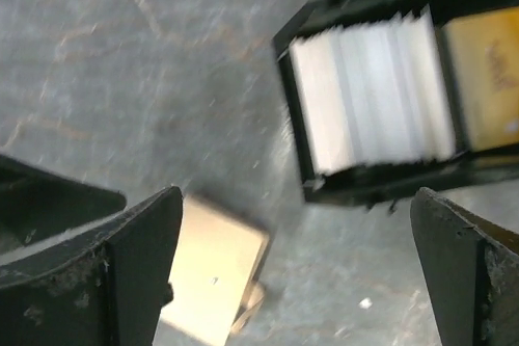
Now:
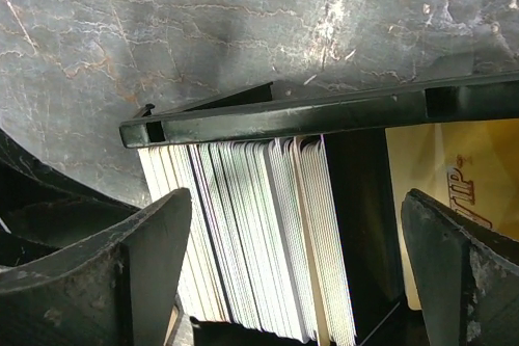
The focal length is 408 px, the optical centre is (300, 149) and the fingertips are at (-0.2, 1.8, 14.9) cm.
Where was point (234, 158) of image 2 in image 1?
[370, 33]
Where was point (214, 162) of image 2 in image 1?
[356, 38]
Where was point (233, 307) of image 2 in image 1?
[361, 145]
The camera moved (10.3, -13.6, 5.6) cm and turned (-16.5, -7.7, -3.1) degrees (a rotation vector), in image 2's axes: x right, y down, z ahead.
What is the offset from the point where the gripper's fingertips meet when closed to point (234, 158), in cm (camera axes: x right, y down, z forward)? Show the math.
Same point in image 1: (370, 33)
Lens distortion: small
Corrected for the turn = (370, 33) rotated by (16.5, 7.7, 3.1) degrees = (454, -111)
Disparity in y = -111 − 158 = -269 px
Pixels from centre = -111 − 149 = -260 px
Depth = (focal length × move down − pixels from centre × move ahead) ÷ disparity = (408 × (-13.6) − (-260) × 5.6) ÷ (-269) = (-5548.8 − (-1456)) ÷ (-269) = -4092.8 ÷ (-269) = 15.2 cm
Right of the camera = (x − centre x) × depth ÷ focal length = (234 − 300) × 15.2 ÷ 408 = -2.5 cm
Down from the camera = (y − centre y) × depth ÷ focal length = (158 − 149) × 15.2 ÷ 408 = 0.3 cm
Offset = (right, down, depth) − fingertips = (-2.5, 0.3, 15.2) − (-0.2, 1.8, 14.9) = (-2.3, -1.5, 0.3) cm
Is that point where the fingertips would close? maybe
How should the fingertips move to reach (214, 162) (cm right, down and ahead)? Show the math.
Same point in image 1: (356, 38)
Lens distortion: small
Corrected for the turn = (356, 38) rotated by (16.5, 7.7, 3.1) degrees = (436, -104)
Disparity in y = -104 − 162 = -266 px
Pixels from centre = -104 − 149 = -253 px
Depth = (focal length × move down − pixels from centre × move ahead) ÷ disparity = (408 × (-13.6) − (-253) × 5.6) ÷ (-266) = (-5548.8 − (-1416.8)) ÷ (-266) = -4132 ÷ (-266) = 15.5 cm
Right of the camera = (x − centre x) × depth ÷ focal length = (214 − 300) × 15.5 ÷ 408 = -3.3 cm
Down from the camera = (y − centre y) × depth ÷ focal length = (162 − 149) × 15.5 ÷ 408 = 0.5 cm
Offset = (right, down, depth) − fingertips = (-3.3, 0.5, 15.5) − (-0.2, 1.8, 14.9) = (-3.1, -1.3, 0.6) cm
Is that point where the fingertips would close? maybe
